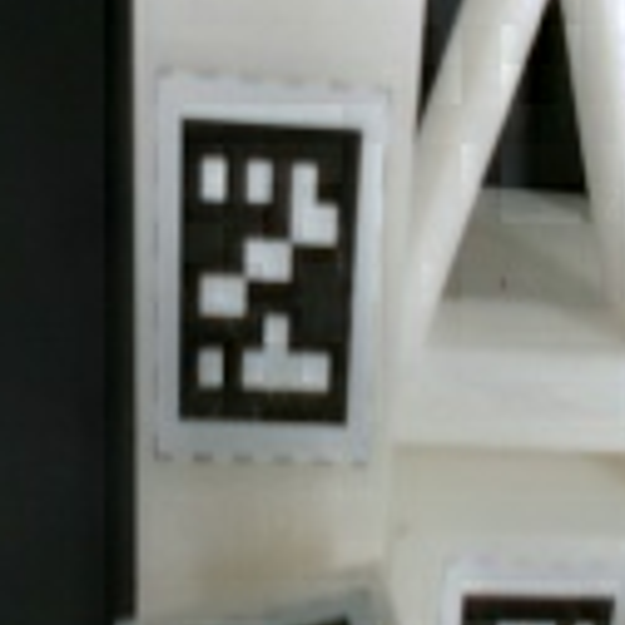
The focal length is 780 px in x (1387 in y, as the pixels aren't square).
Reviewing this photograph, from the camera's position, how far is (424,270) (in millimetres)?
103

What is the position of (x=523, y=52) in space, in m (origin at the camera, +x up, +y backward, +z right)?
(0.018, -0.099, 0.026)

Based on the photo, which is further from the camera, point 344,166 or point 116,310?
point 116,310

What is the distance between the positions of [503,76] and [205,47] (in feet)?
0.12

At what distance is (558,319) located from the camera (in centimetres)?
11.3

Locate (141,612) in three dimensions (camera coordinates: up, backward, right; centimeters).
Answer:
(-2.2, -9.8, -2.2)

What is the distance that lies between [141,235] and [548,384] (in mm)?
56

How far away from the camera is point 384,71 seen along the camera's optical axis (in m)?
0.09

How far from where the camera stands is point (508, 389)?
108mm

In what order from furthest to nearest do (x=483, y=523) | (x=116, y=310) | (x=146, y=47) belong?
(x=116, y=310)
(x=483, y=523)
(x=146, y=47)

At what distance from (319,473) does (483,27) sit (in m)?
0.04

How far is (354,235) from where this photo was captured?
0.302 feet

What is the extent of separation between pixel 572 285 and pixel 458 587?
0.119 ft

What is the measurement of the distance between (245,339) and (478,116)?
0.110 feet

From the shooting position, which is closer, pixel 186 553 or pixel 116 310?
pixel 186 553

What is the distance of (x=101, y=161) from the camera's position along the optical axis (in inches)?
7.27

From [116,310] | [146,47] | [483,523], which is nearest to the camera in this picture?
[146,47]

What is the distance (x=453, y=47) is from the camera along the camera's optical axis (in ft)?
0.33

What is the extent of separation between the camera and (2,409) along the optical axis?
19.3 cm

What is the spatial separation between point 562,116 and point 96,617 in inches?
5.43

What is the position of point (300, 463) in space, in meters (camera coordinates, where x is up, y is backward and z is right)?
(-0.011, -0.097, -0.002)

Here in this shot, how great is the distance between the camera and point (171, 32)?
0.09 m

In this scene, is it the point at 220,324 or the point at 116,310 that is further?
the point at 116,310
